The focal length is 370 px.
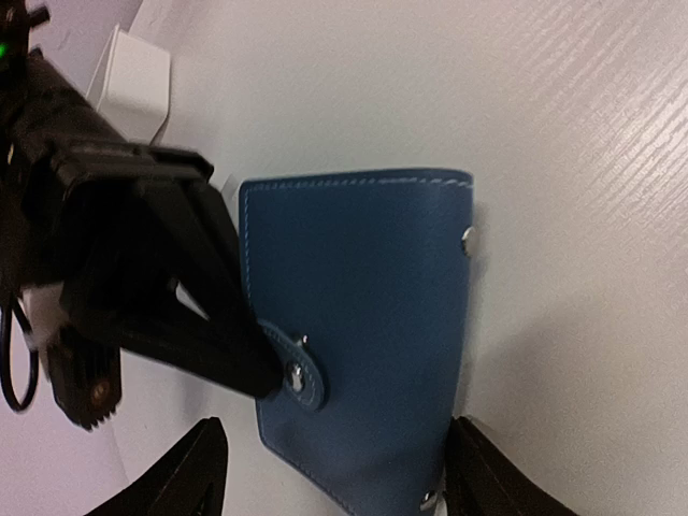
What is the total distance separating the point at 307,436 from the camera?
0.106 meters

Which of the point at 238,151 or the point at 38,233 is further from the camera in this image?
the point at 238,151

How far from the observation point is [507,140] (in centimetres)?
8.9

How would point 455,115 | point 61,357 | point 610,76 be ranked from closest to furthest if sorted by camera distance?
point 610,76 → point 455,115 → point 61,357

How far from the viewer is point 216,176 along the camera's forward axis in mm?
202

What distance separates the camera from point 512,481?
5.9 cm

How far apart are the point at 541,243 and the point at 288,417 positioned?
3.62 inches

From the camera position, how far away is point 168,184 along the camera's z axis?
109mm

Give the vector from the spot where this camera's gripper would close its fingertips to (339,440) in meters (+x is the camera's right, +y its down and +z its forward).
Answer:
(0.002, 0.002, 0.004)

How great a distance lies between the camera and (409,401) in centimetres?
8.1

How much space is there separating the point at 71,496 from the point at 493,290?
1.881 ft

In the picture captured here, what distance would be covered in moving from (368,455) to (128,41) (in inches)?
13.55

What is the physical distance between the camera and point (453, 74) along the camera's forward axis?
10.1 centimetres

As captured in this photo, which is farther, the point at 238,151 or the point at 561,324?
the point at 238,151

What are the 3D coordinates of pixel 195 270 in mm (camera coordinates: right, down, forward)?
(-41, 6, 104)

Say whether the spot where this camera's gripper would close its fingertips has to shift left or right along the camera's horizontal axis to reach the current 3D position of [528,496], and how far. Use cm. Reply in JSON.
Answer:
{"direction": "right", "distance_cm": 3.8}

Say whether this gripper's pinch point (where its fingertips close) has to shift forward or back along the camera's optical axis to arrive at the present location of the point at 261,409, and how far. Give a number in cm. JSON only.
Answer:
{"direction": "forward", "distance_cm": 2.8}

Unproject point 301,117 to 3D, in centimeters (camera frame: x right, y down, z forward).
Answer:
(-1.4, -5.8, 15.1)

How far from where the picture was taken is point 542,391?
0.261ft

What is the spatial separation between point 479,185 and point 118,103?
0.263m

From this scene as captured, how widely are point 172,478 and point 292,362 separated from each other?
1.98 inches

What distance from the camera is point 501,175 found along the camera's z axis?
9.1 centimetres

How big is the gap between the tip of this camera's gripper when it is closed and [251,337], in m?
0.040

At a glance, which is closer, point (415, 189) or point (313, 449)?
point (415, 189)

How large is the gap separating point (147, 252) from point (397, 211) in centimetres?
7.4

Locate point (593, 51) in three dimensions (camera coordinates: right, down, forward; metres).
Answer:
(0.069, -0.053, 0.070)

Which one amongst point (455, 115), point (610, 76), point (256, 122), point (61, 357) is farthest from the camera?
point (256, 122)
